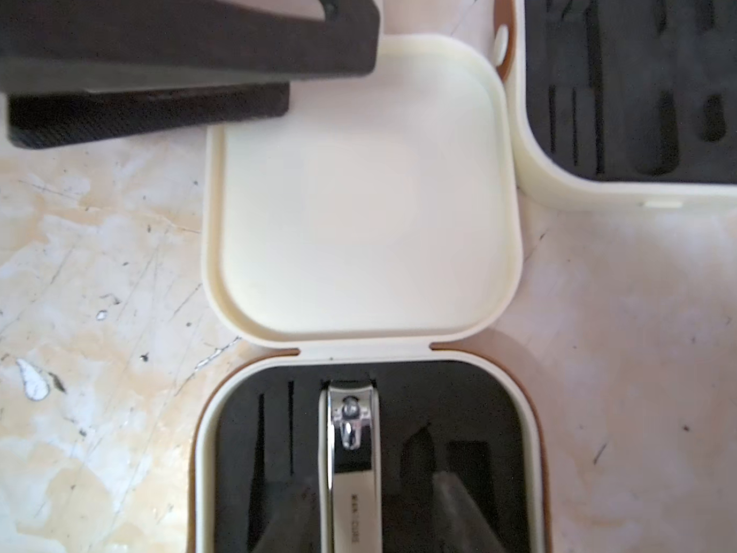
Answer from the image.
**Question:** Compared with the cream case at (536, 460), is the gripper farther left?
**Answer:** Yep

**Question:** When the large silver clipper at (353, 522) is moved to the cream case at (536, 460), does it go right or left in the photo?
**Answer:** Right

